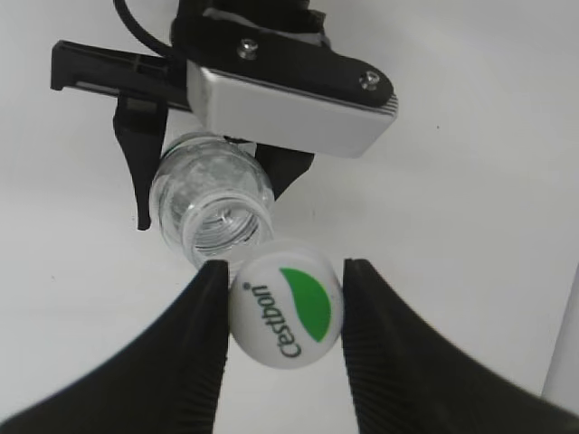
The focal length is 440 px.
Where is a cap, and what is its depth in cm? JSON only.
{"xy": [287, 306], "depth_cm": 10.4}
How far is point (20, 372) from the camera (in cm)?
30.1
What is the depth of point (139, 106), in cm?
21.1
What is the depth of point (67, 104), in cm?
28.2
